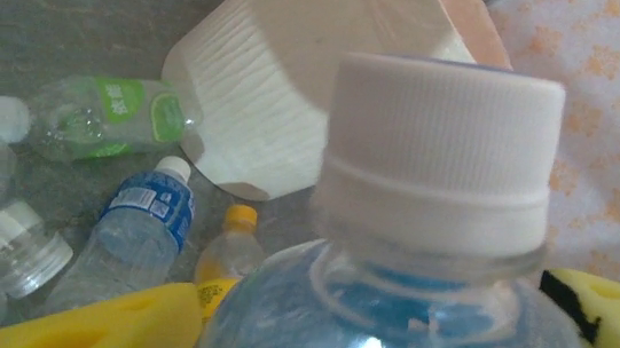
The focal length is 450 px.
Which vertical rule-of-thirds line is the green-labelled bottle near column 110, row 115 nearer to: right or left? left
To get the green-labelled bottle near column 110, row 115 out of the picture by the shortest sideways route, do I slide it left or right? left
Sliding a ruler held flat across the picture from its bottom edge upward, which of the yellow-capped bottle near column 229, row 246 or the green-labelled bottle near column 110, row 115 does the ruler reach first? the yellow-capped bottle
Does a band rising from the image's bottom edge touch the yellow-capped bottle near column 229, row 246 before it touches the green-labelled bottle near column 110, row 115? yes
